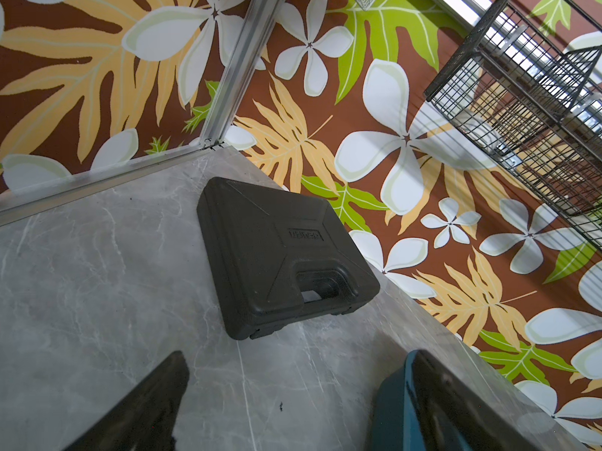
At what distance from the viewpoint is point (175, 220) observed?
32.5cm

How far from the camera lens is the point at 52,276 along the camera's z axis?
216 mm

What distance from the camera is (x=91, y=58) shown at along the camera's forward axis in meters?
0.258

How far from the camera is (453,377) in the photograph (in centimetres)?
7.9

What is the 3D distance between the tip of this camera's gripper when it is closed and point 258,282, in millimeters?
161

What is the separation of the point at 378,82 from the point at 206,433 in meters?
0.498

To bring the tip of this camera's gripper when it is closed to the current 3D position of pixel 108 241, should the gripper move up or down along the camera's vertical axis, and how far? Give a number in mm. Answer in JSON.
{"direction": "up", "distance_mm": 34}

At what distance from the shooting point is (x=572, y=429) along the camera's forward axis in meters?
0.589

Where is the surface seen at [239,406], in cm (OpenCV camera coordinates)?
(-5.6, 15.6, 23.4)

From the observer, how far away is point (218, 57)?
43.2cm

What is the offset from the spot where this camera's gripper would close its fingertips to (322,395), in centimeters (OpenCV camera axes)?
(2.5, 13.1, 19.2)

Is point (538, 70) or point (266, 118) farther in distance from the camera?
point (266, 118)

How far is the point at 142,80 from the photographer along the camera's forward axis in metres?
0.328

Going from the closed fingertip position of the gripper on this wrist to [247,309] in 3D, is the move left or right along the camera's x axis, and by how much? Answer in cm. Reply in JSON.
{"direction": "left", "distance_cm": 5.0}

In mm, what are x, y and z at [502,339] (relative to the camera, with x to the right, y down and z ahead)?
(437, 232, 555)

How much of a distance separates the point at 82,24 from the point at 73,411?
30.7 centimetres

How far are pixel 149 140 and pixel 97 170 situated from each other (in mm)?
91

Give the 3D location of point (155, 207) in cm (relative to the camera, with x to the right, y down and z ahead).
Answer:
(-18.6, -2.2, 32.1)

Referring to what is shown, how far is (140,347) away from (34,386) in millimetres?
64

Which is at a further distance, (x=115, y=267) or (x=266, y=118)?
(x=266, y=118)

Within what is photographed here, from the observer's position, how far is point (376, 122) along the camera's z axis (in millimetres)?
460

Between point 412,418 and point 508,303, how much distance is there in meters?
0.420

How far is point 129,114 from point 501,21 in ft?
1.704

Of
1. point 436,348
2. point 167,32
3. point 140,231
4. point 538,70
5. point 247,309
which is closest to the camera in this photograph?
point 247,309

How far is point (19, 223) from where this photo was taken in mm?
226

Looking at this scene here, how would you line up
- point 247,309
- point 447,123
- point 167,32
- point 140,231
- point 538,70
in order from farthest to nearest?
point 447,123, point 538,70, point 167,32, point 140,231, point 247,309

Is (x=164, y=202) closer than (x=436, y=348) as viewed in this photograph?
Yes
